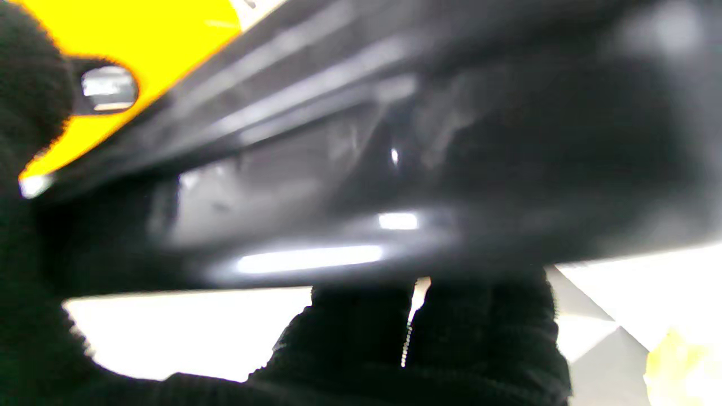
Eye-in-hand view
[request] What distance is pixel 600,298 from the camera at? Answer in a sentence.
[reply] I'd say 39.6 centimeters.
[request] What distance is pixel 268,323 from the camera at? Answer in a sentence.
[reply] I'd say 57.4 centimeters.
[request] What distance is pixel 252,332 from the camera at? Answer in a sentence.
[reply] I'd say 57.9 centimeters.
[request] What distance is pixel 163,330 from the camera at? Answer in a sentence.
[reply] I'd say 63.0 centimeters.
